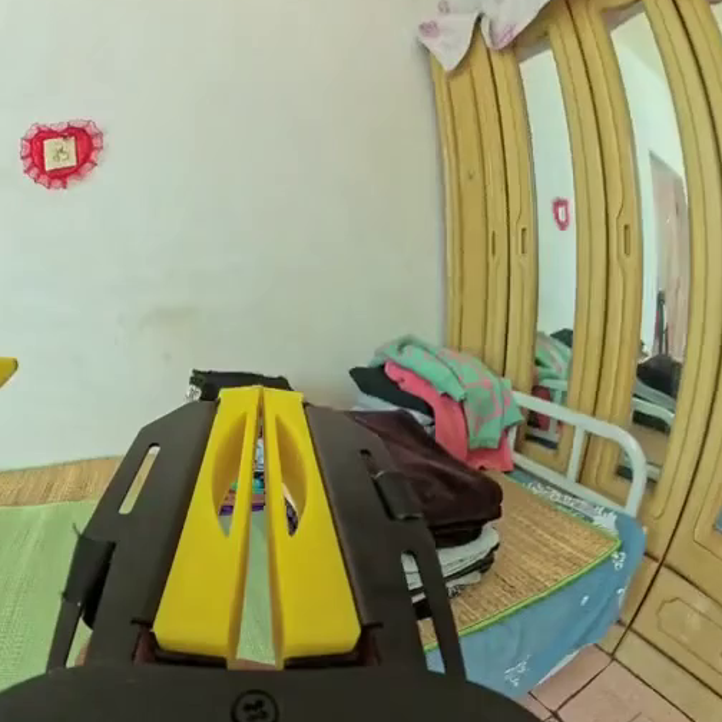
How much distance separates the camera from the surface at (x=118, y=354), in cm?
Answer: 119.7 centimetres
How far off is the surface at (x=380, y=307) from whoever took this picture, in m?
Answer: 1.677 metres
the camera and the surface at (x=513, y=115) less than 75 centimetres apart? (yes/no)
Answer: No
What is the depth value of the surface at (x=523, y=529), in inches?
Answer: 38.7 inches
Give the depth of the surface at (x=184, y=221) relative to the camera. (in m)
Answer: 1.252 metres
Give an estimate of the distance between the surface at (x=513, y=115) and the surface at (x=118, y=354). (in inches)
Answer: 66.8 inches
